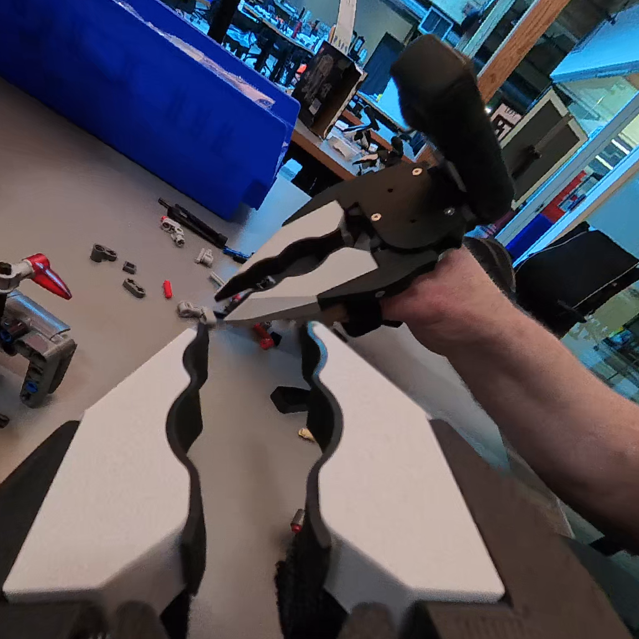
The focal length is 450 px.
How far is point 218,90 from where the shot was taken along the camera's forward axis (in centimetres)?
38.5

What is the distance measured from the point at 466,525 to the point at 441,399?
380 millimetres

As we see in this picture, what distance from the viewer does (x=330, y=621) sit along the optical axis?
176mm

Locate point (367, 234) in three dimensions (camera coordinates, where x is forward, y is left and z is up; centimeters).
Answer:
(31.6, -3.0, 5.5)

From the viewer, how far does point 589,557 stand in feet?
1.56

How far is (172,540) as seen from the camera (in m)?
0.06

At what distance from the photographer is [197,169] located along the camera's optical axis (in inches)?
16.57

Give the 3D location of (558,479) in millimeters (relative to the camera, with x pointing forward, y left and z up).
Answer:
(361, -181, -126)

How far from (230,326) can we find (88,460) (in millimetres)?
236

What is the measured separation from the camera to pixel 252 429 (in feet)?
0.79

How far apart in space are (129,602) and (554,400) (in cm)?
34.6

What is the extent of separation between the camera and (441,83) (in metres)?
0.23

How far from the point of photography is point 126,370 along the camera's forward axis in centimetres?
21.7

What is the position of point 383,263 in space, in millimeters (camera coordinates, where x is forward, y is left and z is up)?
(280, -36, 31)

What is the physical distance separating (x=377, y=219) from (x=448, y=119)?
0.07 meters

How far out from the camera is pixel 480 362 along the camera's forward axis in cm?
34.6
